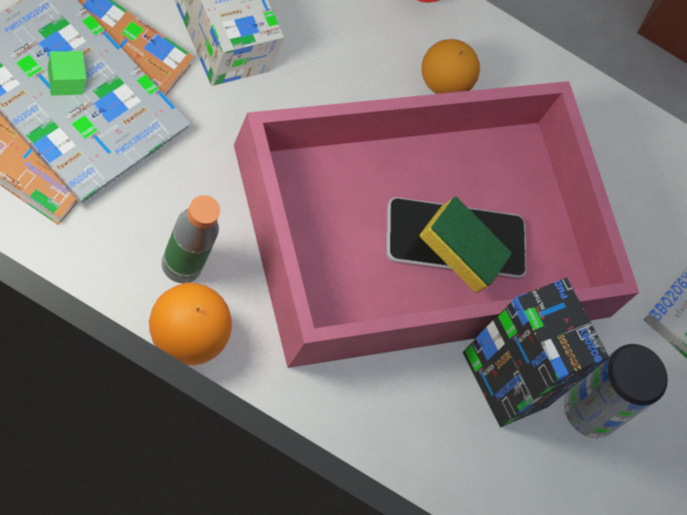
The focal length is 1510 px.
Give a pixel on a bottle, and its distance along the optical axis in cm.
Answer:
(191, 240), 147.3 cm

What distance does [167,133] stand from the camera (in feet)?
5.232

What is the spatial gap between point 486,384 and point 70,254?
0.454 meters

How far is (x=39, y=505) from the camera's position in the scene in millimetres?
1591

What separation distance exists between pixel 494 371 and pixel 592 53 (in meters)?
1.517

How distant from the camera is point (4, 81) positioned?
1570 millimetres

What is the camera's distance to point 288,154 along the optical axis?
5.424 feet

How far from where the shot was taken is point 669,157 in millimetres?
1789

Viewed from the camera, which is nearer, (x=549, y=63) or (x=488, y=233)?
(x=488, y=233)

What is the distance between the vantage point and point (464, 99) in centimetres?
165.5

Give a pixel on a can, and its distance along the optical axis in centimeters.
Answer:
(617, 390), 151.0 centimeters

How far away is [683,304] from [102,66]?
2.271 ft

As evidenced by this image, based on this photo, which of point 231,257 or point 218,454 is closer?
point 218,454

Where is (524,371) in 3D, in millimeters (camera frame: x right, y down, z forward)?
(181, 114, 1505)

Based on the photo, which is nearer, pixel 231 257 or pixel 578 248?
pixel 231 257

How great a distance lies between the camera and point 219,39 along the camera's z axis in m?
1.604

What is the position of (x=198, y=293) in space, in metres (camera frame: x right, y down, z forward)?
(-0.143, 0.035, 1.485)

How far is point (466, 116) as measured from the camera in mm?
1689

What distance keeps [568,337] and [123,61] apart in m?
0.558
